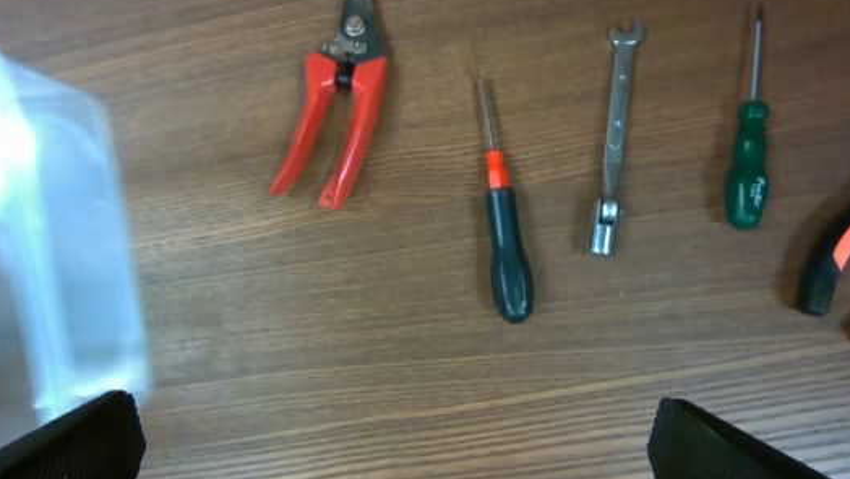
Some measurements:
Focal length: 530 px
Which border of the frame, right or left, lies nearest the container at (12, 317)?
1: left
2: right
1
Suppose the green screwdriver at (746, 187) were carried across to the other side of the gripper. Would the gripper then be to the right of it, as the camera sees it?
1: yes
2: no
1
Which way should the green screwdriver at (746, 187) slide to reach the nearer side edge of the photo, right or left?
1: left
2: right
2
